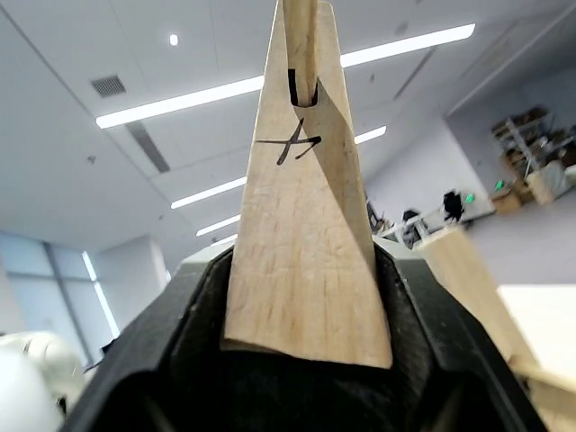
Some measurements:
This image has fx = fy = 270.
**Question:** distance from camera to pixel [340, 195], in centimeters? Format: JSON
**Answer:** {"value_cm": 8.8}

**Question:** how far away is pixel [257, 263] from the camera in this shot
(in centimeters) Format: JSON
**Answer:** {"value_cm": 7.9}

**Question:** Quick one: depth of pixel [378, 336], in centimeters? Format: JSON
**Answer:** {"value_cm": 6.8}

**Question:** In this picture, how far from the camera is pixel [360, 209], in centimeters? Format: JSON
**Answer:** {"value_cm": 8.6}

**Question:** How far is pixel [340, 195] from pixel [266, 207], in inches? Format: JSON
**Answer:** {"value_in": 1.0}

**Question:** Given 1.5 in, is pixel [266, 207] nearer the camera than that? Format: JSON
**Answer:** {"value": false}

